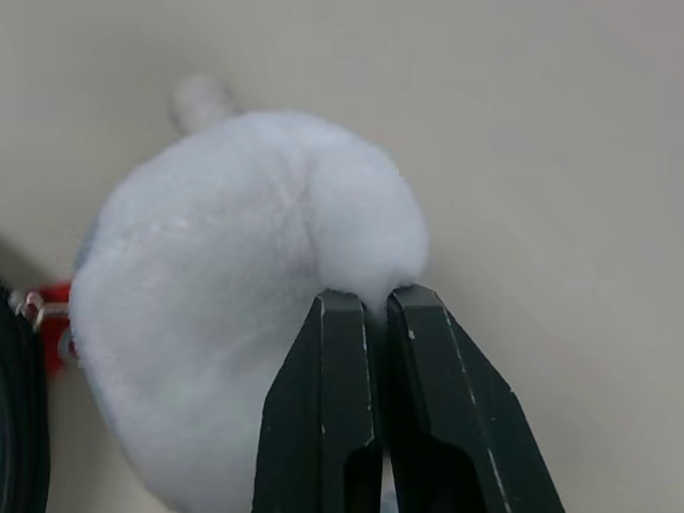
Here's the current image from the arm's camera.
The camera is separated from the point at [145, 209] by 0.098 meters.
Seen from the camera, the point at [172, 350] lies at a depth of 0.095 meters.
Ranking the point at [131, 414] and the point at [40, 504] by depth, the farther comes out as the point at [40, 504].
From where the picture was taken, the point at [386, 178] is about 0.100 meters away.
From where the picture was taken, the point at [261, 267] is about 0.101 meters away.
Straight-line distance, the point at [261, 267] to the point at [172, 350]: 0.023 meters.
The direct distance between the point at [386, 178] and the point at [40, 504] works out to 0.135 meters.
